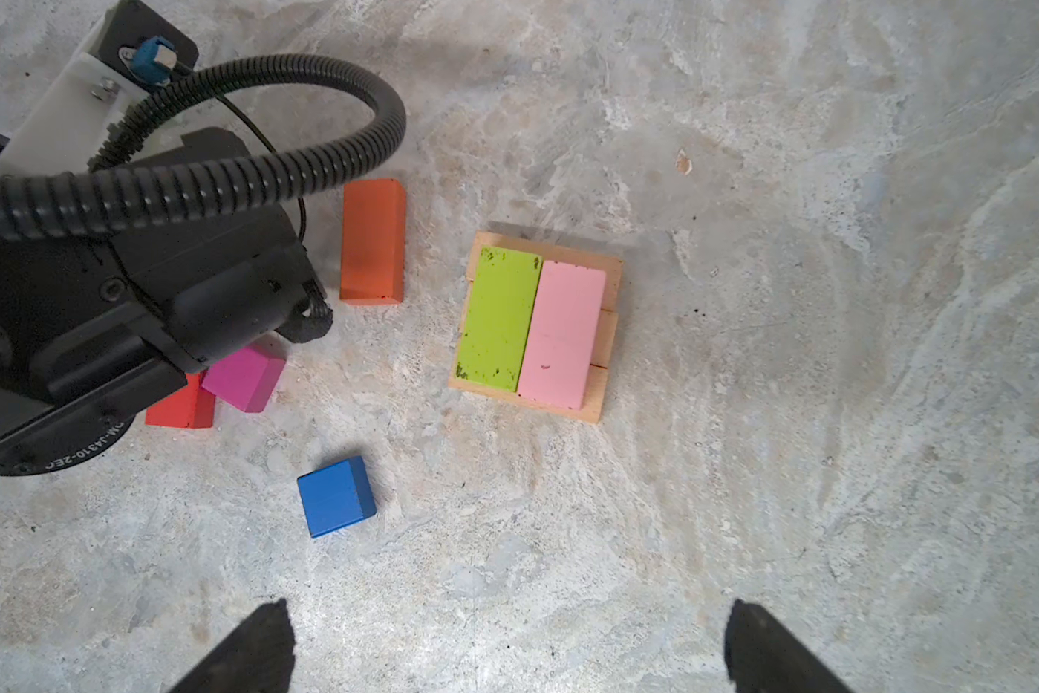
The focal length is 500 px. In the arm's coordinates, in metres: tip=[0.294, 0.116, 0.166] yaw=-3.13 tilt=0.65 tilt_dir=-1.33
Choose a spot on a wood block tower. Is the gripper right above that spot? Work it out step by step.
Wood block tower: at (535, 330)
Spot straight below the gripper: (555, 514)
Offset right in the picture: about -0.005 m
Offset up in the picture: about 0.079 m
Picture right, in the arm's axes = (cos(yaw), sin(yaw)) = (cos(-3.13), sin(-3.13)) = (-1.000, -0.012)
Picture up, in the arm's axes = (-sin(yaw), cos(yaw)) = (0.012, -1.000)
Move = offset right * picture right + offset up * picture up = -0.005 * (-1.000, -0.012) + 0.079 * (0.012, -1.000) = (0.006, -0.079) m
Target = tip + move = (0.294, 0.116) + (0.006, -0.079) = (0.300, 0.037) m
Distance to move = sqrt(0.006^2 + (-0.079)^2) = 0.079 m
Lined up (within 0.02 m)? 0.079 >= 0.02, so no
